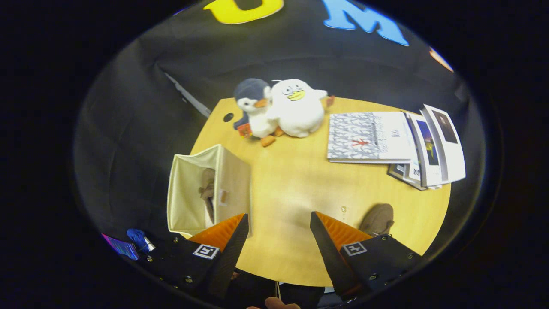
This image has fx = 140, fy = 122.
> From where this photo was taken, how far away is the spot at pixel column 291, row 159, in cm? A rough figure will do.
~43 cm
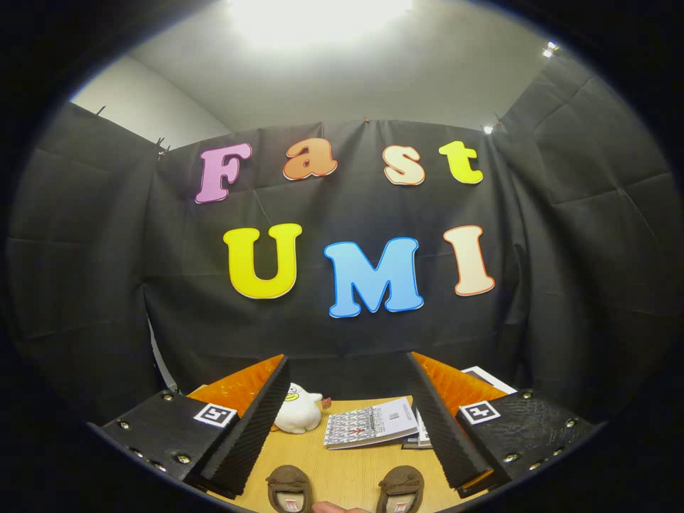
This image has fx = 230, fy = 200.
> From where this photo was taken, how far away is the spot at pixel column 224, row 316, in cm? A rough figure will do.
~84 cm
